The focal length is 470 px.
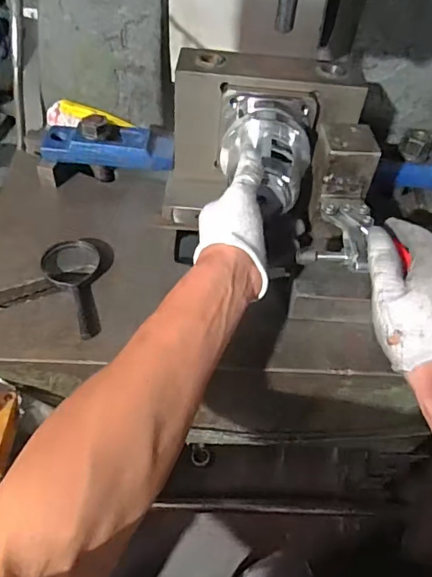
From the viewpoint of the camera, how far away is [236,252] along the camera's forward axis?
370mm

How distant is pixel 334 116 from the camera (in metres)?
0.499

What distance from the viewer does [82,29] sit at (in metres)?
0.580

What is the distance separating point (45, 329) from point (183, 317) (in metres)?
0.199

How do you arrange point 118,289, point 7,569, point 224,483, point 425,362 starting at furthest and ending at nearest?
point 224,483, point 118,289, point 425,362, point 7,569

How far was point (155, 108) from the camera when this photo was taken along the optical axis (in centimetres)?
67.1

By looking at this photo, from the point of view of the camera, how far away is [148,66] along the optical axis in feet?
2.020

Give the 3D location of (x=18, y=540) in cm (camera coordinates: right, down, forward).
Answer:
(-10.0, 12.7, 24.1)

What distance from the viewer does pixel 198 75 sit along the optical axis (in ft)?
1.568

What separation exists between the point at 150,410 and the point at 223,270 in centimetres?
12.0

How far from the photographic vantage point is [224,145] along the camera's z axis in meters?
0.482

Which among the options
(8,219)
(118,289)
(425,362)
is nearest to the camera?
(425,362)

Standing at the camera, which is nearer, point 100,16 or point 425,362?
point 425,362

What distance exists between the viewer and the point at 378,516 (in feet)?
2.787

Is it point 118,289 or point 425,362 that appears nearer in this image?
point 425,362

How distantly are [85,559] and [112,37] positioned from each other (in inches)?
22.61

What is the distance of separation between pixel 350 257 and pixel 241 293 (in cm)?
10.6

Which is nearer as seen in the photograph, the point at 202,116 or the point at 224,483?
the point at 202,116

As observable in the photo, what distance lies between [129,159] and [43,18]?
0.203 m

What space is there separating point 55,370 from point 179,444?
19.9cm

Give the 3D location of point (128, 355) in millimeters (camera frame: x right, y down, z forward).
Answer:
(-59, 45, 316)

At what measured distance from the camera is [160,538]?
1.011 metres

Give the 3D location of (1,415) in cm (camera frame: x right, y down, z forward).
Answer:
(-20.4, 12.0, 45.1)
